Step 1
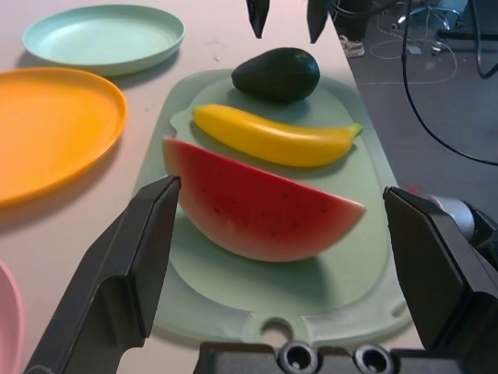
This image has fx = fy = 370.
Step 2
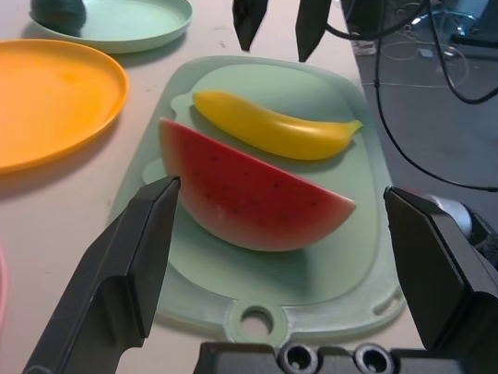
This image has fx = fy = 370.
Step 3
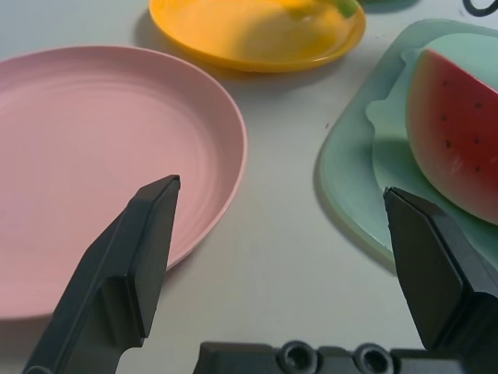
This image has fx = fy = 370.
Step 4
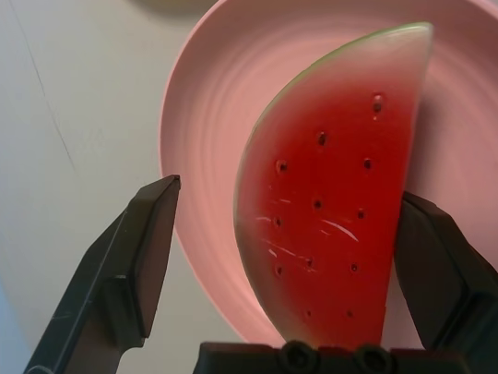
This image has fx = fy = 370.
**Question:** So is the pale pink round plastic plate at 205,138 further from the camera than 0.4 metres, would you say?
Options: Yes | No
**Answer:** No

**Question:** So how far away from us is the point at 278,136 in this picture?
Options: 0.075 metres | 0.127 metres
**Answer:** 0.127 metres

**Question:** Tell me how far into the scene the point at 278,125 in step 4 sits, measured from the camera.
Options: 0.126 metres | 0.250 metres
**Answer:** 0.126 metres

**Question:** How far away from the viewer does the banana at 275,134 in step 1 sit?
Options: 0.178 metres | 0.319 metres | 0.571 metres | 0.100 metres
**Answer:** 0.319 metres

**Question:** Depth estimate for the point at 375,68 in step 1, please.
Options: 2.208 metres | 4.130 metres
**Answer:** 2.208 metres

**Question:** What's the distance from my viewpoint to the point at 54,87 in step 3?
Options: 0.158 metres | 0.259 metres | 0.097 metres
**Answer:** 0.259 metres

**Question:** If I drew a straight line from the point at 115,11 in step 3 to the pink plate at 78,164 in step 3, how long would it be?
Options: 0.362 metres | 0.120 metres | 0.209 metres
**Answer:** 0.209 metres

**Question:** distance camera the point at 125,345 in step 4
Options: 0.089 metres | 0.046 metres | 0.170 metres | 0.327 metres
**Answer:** 0.089 metres

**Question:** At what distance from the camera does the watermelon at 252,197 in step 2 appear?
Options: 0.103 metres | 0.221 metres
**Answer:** 0.221 metres

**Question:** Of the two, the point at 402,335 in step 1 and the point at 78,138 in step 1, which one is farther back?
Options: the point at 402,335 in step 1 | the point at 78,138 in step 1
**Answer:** the point at 78,138 in step 1

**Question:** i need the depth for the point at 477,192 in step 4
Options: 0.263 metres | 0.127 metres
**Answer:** 0.127 metres

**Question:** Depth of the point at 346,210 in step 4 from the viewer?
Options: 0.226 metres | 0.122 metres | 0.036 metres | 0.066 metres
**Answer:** 0.122 metres

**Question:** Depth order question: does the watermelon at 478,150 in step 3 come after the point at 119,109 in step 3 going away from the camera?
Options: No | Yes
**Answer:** No

